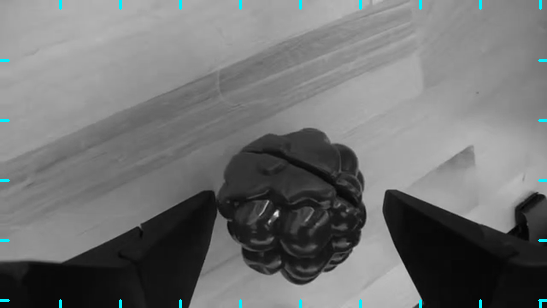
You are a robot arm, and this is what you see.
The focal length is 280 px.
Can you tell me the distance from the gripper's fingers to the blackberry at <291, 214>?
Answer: The distance from the fingertips to the blackberry at <291, 214> is 2.9 centimetres.
